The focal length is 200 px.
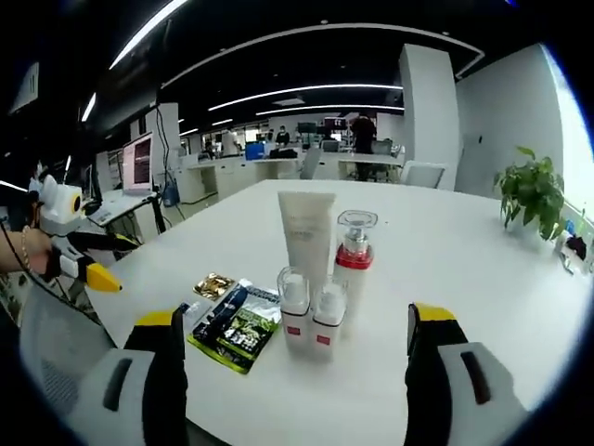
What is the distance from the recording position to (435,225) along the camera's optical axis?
0.516m

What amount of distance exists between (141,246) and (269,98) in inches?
225.56

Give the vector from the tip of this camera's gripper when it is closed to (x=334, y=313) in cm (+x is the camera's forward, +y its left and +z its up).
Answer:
(3.7, -2.5, -2.7)

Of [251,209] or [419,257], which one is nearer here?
[419,257]

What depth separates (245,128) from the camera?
5.420 meters

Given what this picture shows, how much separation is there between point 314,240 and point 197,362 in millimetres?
230

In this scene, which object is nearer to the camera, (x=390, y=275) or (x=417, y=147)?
(x=390, y=275)

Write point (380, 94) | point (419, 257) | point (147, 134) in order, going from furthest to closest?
1. point (380, 94)
2. point (147, 134)
3. point (419, 257)

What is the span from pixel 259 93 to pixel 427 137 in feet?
13.839

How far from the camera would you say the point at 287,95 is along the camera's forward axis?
479.3 centimetres

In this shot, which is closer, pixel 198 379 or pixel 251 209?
pixel 198 379

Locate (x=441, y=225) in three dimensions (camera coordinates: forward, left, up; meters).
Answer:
(0.513, -0.480, -0.005)

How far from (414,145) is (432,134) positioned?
1.121ft

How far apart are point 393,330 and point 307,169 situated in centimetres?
214.8

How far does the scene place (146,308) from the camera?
274 millimetres

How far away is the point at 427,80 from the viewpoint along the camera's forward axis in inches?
66.29

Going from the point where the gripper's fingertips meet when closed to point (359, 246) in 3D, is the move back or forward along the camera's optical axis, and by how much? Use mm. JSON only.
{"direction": "forward", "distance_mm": 58}

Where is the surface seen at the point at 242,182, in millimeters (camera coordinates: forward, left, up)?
(2834, 779, 616)

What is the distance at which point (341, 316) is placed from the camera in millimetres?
168

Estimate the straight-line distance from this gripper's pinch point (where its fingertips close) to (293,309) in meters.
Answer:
0.064

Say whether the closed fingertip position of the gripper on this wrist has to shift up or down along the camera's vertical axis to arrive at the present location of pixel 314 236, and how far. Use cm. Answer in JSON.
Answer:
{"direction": "up", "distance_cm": 4.2}

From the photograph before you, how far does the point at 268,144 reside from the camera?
306.7 cm

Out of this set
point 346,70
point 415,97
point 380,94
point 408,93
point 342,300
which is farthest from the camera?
point 380,94

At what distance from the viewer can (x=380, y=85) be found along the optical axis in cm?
369.0

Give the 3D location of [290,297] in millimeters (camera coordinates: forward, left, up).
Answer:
(181, 5, -72)

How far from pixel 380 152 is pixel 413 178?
2.801 metres

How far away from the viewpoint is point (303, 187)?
3.399 feet
